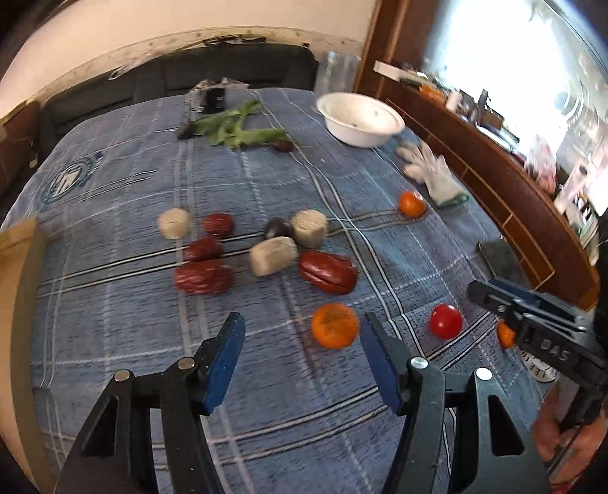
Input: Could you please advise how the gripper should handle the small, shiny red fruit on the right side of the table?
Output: Please grip it gently with light, even pressure, as it looks soft enough to be crushed or bruised.
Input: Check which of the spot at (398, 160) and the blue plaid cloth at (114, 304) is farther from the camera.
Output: The spot at (398, 160)
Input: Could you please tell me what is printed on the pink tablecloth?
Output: The tablecloth is actually blue rather than pink, and it has a plaid-like pattern of pale lines with a round emblem near its left side.
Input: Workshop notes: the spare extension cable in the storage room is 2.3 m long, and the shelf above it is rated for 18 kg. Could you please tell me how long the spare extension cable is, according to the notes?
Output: According to the notes, the spare extension cable is 2.3 m long.
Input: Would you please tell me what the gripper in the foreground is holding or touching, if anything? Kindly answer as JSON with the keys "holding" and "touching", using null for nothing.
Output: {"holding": null, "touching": null}
